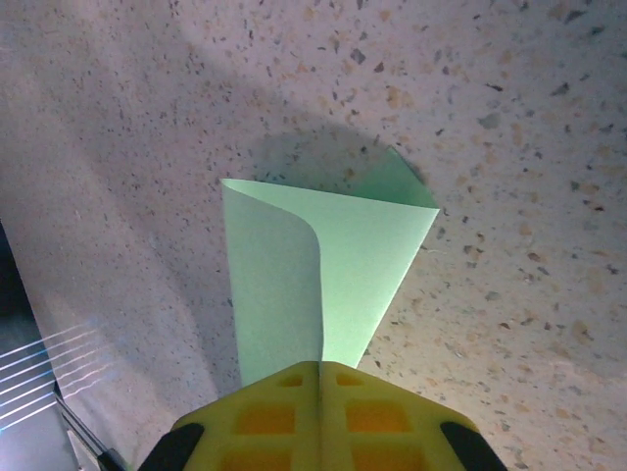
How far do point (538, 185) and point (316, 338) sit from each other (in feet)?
0.297

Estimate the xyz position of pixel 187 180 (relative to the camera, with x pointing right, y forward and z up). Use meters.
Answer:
(-0.060, 0.179, 0.028)

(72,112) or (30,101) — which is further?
(30,101)

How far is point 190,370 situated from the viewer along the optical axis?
23.7 cm

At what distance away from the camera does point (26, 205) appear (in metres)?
0.406

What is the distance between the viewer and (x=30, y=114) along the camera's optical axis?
30.9 centimetres

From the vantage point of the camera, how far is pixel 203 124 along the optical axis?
0.522 ft

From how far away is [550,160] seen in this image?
0.268ft

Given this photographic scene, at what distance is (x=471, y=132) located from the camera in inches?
3.57

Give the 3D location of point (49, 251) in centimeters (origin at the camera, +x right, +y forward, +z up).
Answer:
(-27.7, 39.7, -1.3)

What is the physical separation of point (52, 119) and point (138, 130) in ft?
0.441

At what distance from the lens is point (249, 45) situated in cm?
13.0

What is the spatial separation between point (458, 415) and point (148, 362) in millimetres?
273

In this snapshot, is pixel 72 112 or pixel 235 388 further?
pixel 72 112

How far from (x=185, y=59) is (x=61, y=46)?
13.7cm

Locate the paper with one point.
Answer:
(333, 266)

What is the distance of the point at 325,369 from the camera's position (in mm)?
84

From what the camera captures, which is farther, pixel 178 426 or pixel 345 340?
pixel 345 340
